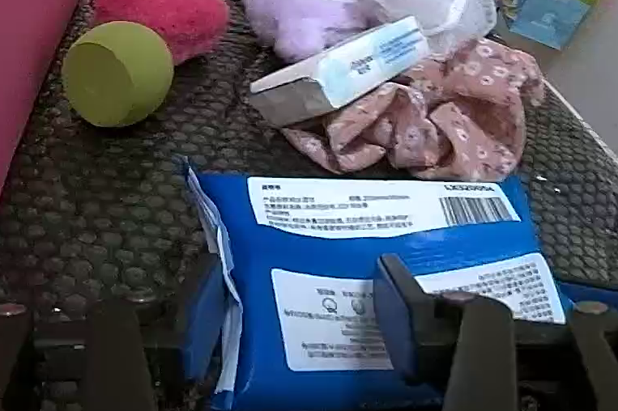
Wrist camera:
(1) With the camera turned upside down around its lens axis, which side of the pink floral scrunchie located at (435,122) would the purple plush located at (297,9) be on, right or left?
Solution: right
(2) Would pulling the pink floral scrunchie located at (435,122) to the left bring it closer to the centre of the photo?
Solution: yes
